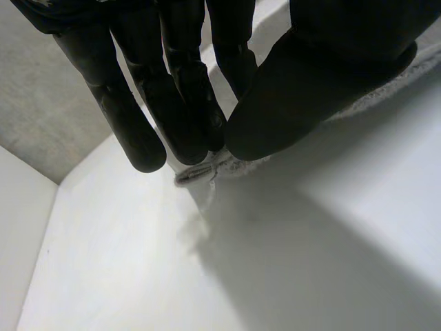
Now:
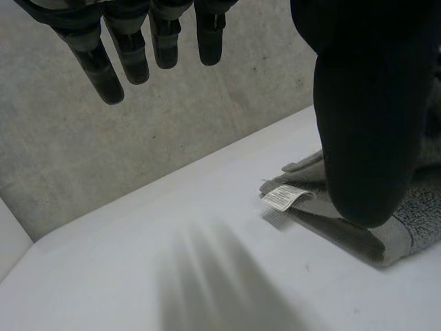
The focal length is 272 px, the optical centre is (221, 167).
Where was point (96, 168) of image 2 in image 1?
[86, 106]
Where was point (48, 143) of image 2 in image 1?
[32, 92]
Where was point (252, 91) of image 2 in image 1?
out of view
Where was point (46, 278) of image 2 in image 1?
[86, 199]
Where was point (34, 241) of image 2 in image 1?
[58, 184]
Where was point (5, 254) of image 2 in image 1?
[41, 197]
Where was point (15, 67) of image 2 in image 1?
out of view
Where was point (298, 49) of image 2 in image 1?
out of view
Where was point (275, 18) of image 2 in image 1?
out of view
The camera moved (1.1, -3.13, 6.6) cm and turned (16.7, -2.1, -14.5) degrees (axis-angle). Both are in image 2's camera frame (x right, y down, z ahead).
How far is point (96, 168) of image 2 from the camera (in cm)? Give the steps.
Same point in image 1: (86, 106)
Lens distortion: small
Without the rotation = (86, 106) rotated by (-16.7, 2.1, 14.5) degrees = (112, 157)
Disparity in x = 112 - 96 = 16 px
Pixels from centre = 112 - 221 = -109 px
Depth = (focal length × move right - pixels from centre × move ahead) / disparity = (272 × 1.1 - (-109) × 6.6) / 16 = (299.2 - (-719.4)) / 16 = 1018.6 / 16 = 63.7 cm
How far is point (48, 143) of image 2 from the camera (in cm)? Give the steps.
Same point in image 1: (32, 92)
Lens distortion: small
Without the rotation = (32, 92) rotated by (-16.7, 2.1, 14.5) degrees = (70, 133)
Disparity in x = 70 - 48 = 22 px
Pixels from centre = 70 - 221 = -151 px
Depth = (focal length × move right - pixels from centre × move ahead) / disparity = (272 × 1.1 - (-151) × 6.6) / 22 = (299.2 - (-996.6)) / 22 = 1295.8 / 22 = 58.9 cm
